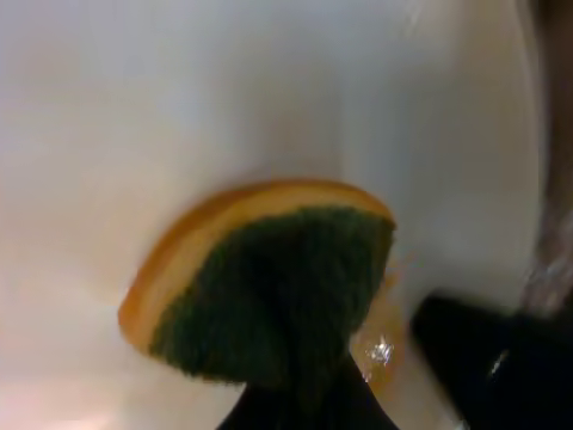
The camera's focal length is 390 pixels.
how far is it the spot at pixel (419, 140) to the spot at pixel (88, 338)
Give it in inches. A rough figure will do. 3 in
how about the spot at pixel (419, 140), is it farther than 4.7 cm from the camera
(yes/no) yes
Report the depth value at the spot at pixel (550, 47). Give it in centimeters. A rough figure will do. 10 cm
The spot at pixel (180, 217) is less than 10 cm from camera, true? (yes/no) yes
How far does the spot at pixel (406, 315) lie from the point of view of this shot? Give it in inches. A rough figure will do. 4 in
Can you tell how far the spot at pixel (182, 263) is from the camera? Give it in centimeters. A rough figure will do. 8 cm
